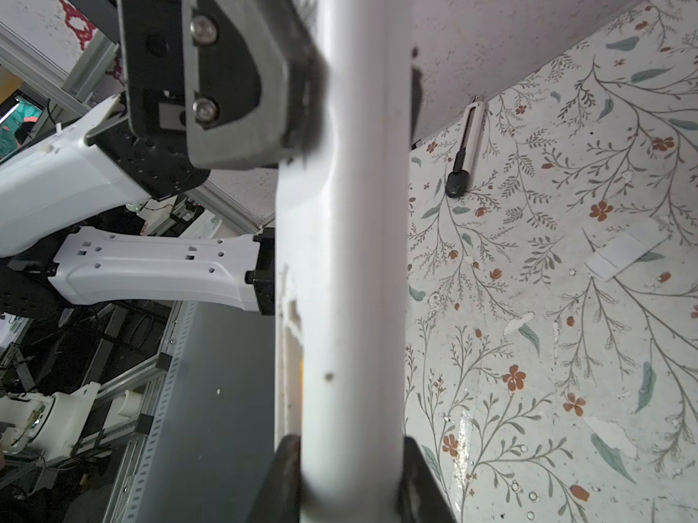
the spot at pixel column 688, row 72 distance to camera - 0.33 m.
dist the spot at pixel column 468, row 407 to the spot at pixel column 338, row 457 - 0.28 m.
the spot at pixel column 524, row 264 / the spot at pixel column 194, row 445 distance - 0.52 m.
3D distance between the spot at pixel column 688, row 72 and the spot at pixel column 514, row 498 - 0.39 m.
